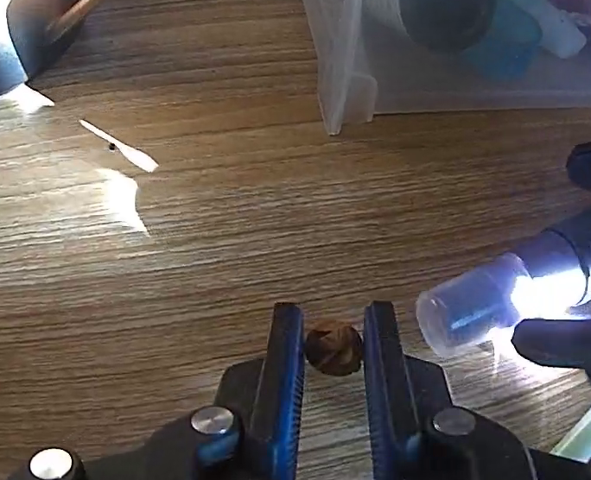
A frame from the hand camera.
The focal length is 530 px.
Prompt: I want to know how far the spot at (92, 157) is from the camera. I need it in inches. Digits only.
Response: 7.0

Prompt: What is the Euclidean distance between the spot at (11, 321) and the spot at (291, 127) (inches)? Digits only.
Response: 4.6

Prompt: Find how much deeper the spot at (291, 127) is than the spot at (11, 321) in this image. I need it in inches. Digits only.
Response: 1.9

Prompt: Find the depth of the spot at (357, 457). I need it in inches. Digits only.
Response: 5.0

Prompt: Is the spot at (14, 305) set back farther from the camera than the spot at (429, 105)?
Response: no

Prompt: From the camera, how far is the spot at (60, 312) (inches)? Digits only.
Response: 5.7

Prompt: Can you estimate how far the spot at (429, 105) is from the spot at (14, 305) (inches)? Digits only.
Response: 6.3

